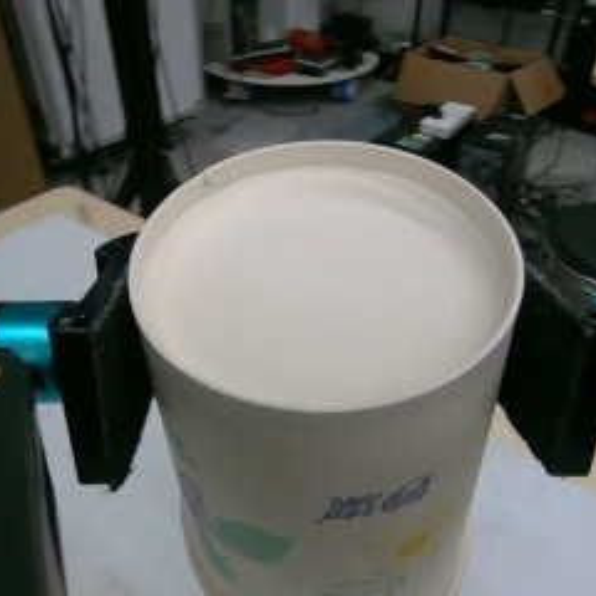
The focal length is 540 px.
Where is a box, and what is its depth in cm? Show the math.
Pixel: (520, 85)
Endpoints: (402, 66), (561, 95)
Size in pixels = √((561 - 402)² + (95 - 66)²) = 162 px
True size ≈ 73.1 cm
Distance from the camera = focal length × true size / size in pixels = 540 × 73.1 / 162 = 243.7 cm
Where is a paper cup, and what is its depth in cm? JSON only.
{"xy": [326, 261], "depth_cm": 8.7}
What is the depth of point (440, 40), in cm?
281.4
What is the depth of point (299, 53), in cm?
286.2
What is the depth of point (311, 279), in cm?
8.5
